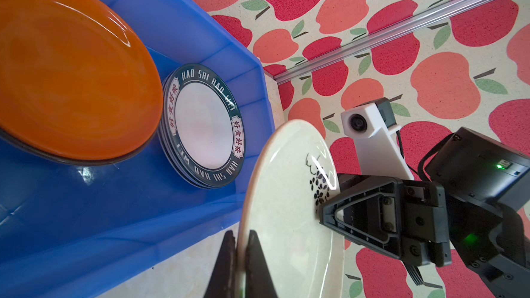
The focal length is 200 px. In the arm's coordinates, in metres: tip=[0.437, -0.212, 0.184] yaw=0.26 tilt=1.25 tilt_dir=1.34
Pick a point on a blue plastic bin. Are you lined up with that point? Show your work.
Blue plastic bin: pixel (62, 230)
Going straight down, the gripper lands at: (143, 244)
Offset right in the picture: about -0.020 m
Offset up in the picture: about 0.010 m
Picture right, in the arm's axes = (cos(yaw), sin(yaw)) = (cos(0.26), sin(0.26)) = (0.966, 0.257)
Picture up, in the arm's axes = (-sin(yaw), cos(yaw)) = (-0.257, 0.966)
Move = offset right * picture right + offset up * picture up = -0.020 * (0.966, 0.257) + 0.010 * (-0.257, 0.966) = (-0.022, 0.005) m
Goal = tip + move = (0.437, -0.212) + (-0.022, 0.005) = (0.415, -0.207) m
Length of the move = sqrt((-0.022)^2 + 0.005^2) = 0.023 m
Lined up (within 0.02 m)? 0.023 >= 0.02, so no
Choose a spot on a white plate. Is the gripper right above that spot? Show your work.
White plate: pixel (302, 247)
Going straight down, the gripper lands at: (143, 244)
Offset right in the picture: about 0.081 m
Offset up in the picture: about -0.003 m
Picture right, in the arm's axes = (cos(yaw), sin(yaw)) = (cos(0.26), sin(0.26)) = (0.966, 0.257)
Picture up, in the arm's axes = (-sin(yaw), cos(yaw)) = (-0.257, 0.966)
Move = offset right * picture right + offset up * picture up = 0.081 * (0.966, 0.257) + (-0.003) * (-0.257, 0.966) = (0.079, 0.018) m
Goal = tip + move = (0.437, -0.212) + (0.079, 0.018) = (0.516, -0.194) m
Length of the move = sqrt(0.079^2 + 0.018^2) = 0.081 m
Lined up (within 0.02 m)? 0.081 >= 0.02, so no
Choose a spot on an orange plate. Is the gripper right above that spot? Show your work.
Orange plate: pixel (58, 75)
Going straight down, the gripper lands at: (143, 244)
Offset right in the picture: about -0.071 m
Offset up in the picture: about 0.116 m
Picture right, in the arm's axes = (cos(yaw), sin(yaw)) = (cos(0.26), sin(0.26)) = (0.966, 0.257)
Picture up, in the arm's axes = (-sin(yaw), cos(yaw)) = (-0.257, 0.966)
Move = offset right * picture right + offset up * picture up = -0.071 * (0.966, 0.257) + 0.116 * (-0.257, 0.966) = (-0.098, 0.094) m
Goal = tip + move = (0.437, -0.212) + (-0.098, 0.094) = (0.339, -0.118) m
Length of the move = sqrt((-0.098)^2 + 0.094^2) = 0.136 m
Lined up (within 0.02 m)? 0.136 >= 0.02, so no
